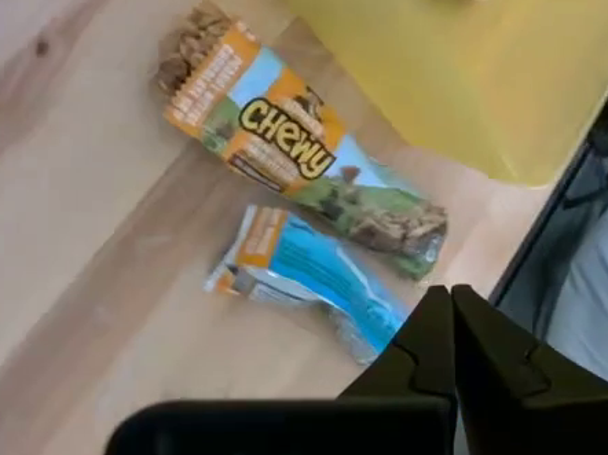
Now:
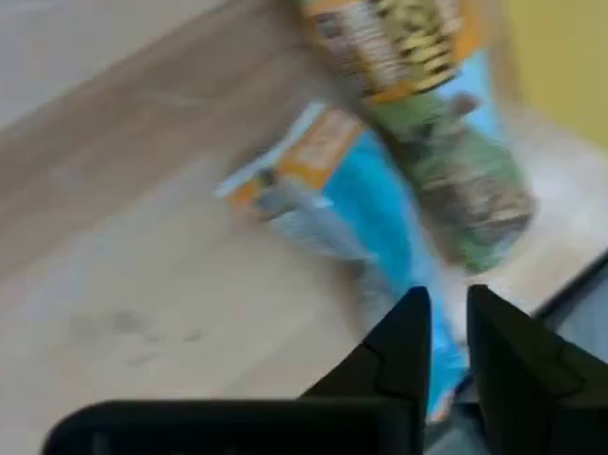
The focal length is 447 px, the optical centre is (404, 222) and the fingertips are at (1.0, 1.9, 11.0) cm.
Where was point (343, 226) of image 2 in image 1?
[295, 283]
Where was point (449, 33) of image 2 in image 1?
[318, 136]
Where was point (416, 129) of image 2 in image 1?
[323, 202]
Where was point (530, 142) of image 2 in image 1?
[424, 172]
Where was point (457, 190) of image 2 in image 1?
[373, 227]
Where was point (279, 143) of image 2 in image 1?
[235, 243]
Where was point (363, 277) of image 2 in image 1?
[330, 312]
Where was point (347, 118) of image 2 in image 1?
[274, 210]
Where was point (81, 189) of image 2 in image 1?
[116, 318]
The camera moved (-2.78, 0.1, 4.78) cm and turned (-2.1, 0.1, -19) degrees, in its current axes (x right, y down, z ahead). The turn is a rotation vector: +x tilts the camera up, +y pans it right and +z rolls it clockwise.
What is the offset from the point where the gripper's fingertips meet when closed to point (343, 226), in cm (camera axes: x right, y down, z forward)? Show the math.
Same point in image 1: (295, 283)
Lens distortion: small
Corrected for the turn = (295, 283) rotated by (2.1, -0.1, 19) degrees = (283, 228)
Shift in x = 283 - 343 = -60 px
Pixels from centre = 283 - 404 = -121 px
Depth = (focal length * move right - pixels from centre * move ahead) / shift = (447 * (-2.78) - (-121) * 4.78) / (-60) = (-1242.66 - (-578.38)) / (-60) = -664.28 / (-60) = 11.1 cm
Right of the camera = (x - centre x) * depth / focal length = (343 - 404) * 11.1 / 447 = -1.5 cm
Down from the camera = (y - centre y) * depth / focal length = (226 - 222) * 11.1 / 447 = 0.1 cm
From the fingertips = (right, down, depth) - fingertips = (-1.5, 0.1, 11.1) - (1.0, 1.9, 11.0) = (-2.5, -1.8, 0.1) cm
Would closing now pinch that exact spot? maybe
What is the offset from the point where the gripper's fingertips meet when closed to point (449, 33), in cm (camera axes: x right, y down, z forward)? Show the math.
Same point in image 1: (318, 136)
Lens distortion: small
Corrected for the turn = (318, 136) rotated by (2.1, -0.1, 19) degrees = (352, 95)
Shift in x = 352 - 449 = -97 px
Pixels from centre = 352 - 404 = -52 px
Depth = (focal length * move right - pixels from centre * move ahead) / shift = (447 * (-2.78) - (-52) * 4.78) / (-97) = (-1242.66 - (-248.56)) / (-97) = -994.1 / (-97) = 10.2 cm
Right of the camera = (x - centre x) * depth / focal length = (449 - 404) * 10.2 / 447 = 1.0 cm
Down from the camera = (y - centre y) * depth / focal length = (33 - 222) * 10.2 / 447 = -4.3 cm
From the fingertips = (right, down, depth) - fingertips = (1.0, -4.3, 10.2) - (1.0, 1.9, 11.0) = (0.0, -6.2, -0.8) cm
Would closing now pinch that exact spot? no
